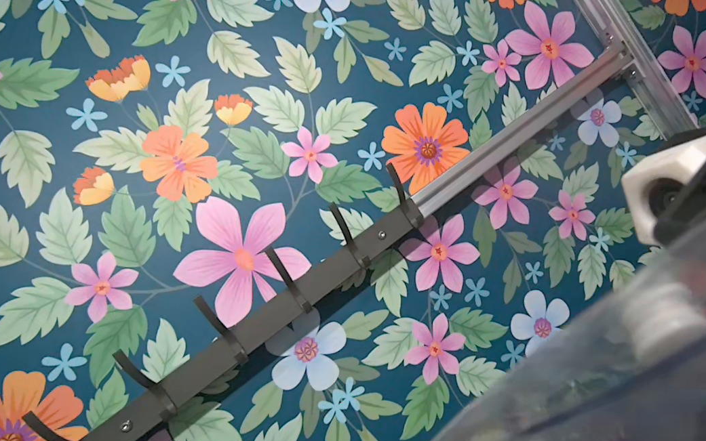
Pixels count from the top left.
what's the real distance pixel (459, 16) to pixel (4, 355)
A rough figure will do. 620mm.
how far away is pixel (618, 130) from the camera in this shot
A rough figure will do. 622mm.
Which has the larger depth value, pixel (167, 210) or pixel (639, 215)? Pixel (167, 210).
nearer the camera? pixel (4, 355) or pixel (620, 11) Pixel (4, 355).
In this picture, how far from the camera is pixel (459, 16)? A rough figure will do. 623mm.
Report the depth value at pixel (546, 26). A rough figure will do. 641mm.
